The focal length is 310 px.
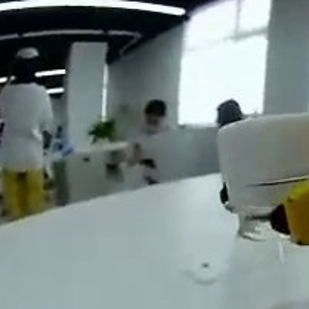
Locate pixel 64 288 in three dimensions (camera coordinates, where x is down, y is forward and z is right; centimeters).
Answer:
(16.1, 39.1, -13.6)

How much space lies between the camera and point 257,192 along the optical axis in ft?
0.22

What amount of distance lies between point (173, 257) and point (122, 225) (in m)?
0.21

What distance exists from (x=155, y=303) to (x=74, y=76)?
18.466 feet

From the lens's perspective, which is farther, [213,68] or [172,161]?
[213,68]

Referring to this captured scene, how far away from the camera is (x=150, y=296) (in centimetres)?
34.2

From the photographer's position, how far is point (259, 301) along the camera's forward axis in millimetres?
68

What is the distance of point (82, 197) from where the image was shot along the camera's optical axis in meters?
3.01

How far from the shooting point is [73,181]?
2.98 m

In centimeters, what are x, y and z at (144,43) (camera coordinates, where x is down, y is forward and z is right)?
(-202.6, 567.1, -37.4)

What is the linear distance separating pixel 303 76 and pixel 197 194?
2549 mm

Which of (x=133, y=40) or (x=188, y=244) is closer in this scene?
(x=188, y=244)

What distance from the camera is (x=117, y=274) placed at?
41.2 cm

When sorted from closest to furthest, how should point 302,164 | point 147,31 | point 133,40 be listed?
1. point 302,164
2. point 147,31
3. point 133,40

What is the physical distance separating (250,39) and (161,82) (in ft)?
6.12

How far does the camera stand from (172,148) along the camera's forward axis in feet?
5.58

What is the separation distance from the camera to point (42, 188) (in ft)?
8.51

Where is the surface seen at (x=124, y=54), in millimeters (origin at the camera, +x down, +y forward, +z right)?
(-2056, 6376, -788)

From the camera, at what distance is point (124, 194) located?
0.91 metres

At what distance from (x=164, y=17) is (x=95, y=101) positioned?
1.83 meters

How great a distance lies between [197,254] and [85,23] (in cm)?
539.7

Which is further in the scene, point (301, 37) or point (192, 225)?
point (301, 37)

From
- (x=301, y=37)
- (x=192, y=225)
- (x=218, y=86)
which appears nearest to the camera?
(x=192, y=225)
